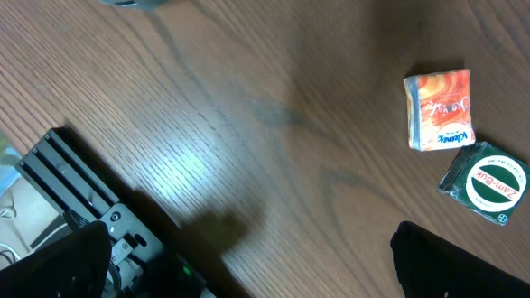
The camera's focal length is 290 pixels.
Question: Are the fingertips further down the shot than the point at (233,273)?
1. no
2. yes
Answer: 1

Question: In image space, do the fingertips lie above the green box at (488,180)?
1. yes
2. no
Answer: 2

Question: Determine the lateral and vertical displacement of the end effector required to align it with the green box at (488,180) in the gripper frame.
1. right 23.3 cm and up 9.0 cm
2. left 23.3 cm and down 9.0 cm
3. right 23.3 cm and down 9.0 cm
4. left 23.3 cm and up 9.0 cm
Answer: 3

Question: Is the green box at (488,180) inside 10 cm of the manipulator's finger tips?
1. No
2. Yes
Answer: 1

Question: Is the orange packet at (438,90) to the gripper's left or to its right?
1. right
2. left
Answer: 1

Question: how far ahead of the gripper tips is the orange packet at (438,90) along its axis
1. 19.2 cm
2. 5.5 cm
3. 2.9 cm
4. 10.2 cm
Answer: 1

